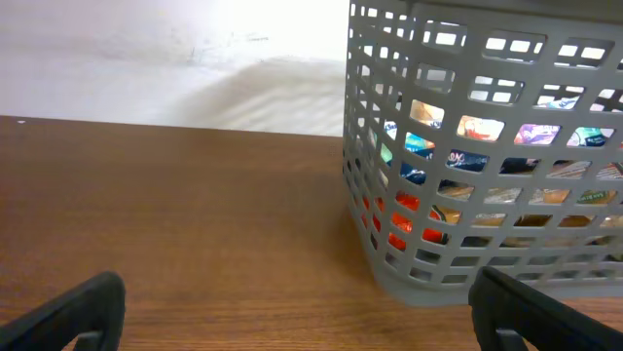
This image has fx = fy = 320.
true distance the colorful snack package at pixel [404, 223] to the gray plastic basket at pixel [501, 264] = 92 mm
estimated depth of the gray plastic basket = 261 mm
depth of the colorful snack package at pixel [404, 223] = 253 mm
